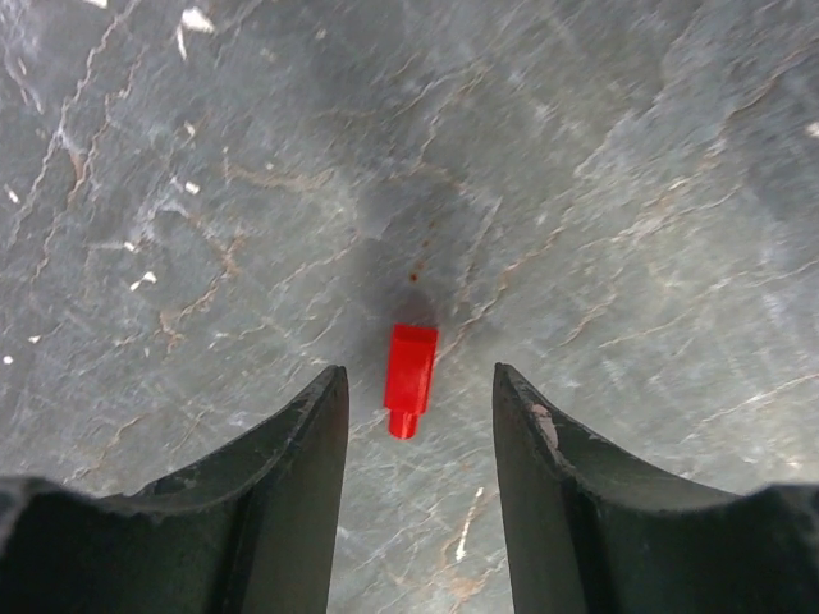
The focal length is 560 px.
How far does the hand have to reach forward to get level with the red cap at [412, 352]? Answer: About 1.0 centimeters along the axis.
